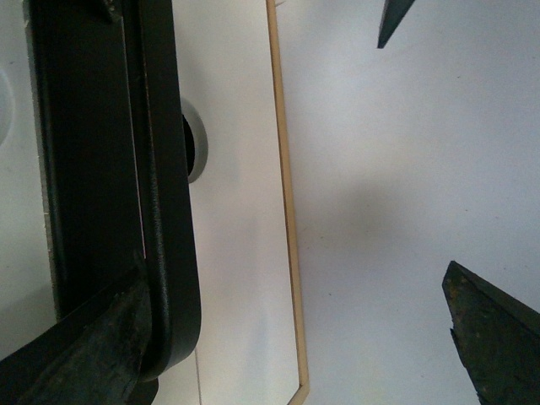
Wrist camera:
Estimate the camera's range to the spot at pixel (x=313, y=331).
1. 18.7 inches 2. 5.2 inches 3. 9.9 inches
3. 9.9 inches
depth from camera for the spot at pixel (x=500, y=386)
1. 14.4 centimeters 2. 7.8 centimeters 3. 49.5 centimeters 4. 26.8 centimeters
2. 7.8 centimeters
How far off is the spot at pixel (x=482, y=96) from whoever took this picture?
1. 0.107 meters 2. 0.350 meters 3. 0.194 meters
3. 0.194 meters
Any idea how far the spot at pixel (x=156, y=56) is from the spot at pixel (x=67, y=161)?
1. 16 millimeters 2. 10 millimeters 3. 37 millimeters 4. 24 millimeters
3. 37 millimeters
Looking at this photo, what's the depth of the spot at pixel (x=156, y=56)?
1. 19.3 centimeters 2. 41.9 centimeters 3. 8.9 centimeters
3. 8.9 centimeters
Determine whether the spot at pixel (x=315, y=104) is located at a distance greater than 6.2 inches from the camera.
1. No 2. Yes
2. Yes
